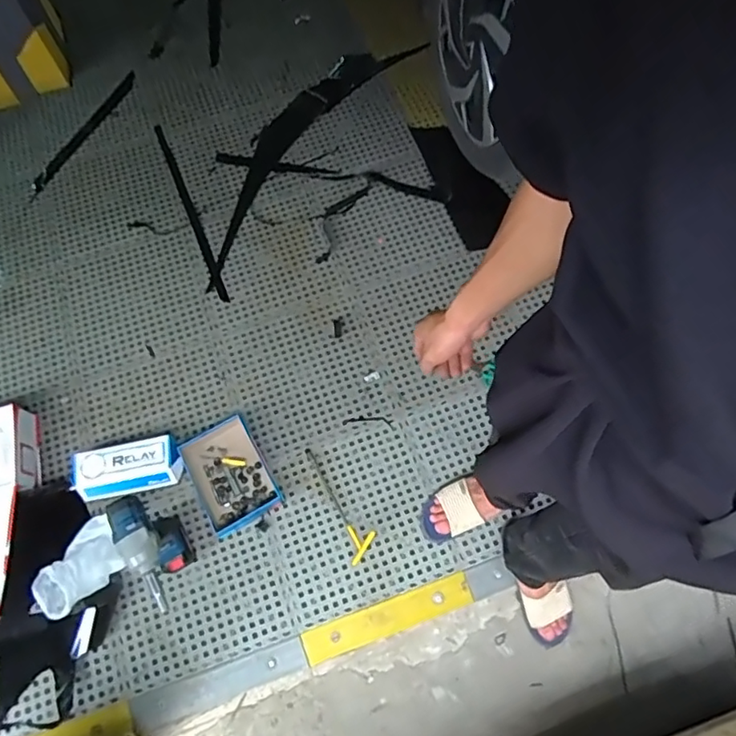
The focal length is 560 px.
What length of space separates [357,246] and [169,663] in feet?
3.766

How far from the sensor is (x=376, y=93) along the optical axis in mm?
1833

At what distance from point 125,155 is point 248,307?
707 millimetres

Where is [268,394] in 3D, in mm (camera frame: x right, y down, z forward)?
(-263, 67, 1464)

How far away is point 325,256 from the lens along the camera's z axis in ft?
5.285

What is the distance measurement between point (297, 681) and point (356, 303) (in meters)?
0.927

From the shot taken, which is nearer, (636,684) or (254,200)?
(636,684)

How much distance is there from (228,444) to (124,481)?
10.04 inches

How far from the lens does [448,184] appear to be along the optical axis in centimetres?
174.1

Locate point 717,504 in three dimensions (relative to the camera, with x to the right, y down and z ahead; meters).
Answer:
(0.246, 0.096, 0.407)

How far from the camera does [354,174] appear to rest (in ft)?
5.626

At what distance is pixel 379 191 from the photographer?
169.5cm

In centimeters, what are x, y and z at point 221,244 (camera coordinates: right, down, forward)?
(-43.5, -36.6, 163.5)

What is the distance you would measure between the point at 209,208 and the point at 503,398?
1390 millimetres

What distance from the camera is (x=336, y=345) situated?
1507 millimetres

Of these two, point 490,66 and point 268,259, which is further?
point 268,259

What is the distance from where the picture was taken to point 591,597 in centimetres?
128.8

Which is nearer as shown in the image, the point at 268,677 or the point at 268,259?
the point at 268,677

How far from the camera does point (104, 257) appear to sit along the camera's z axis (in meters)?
1.617

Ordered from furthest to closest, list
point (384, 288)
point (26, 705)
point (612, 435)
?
point (384, 288)
point (26, 705)
point (612, 435)

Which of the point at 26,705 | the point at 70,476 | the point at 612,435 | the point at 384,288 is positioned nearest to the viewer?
the point at 612,435

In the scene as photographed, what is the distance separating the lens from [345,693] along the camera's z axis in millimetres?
1232

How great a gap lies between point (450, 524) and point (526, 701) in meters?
0.401
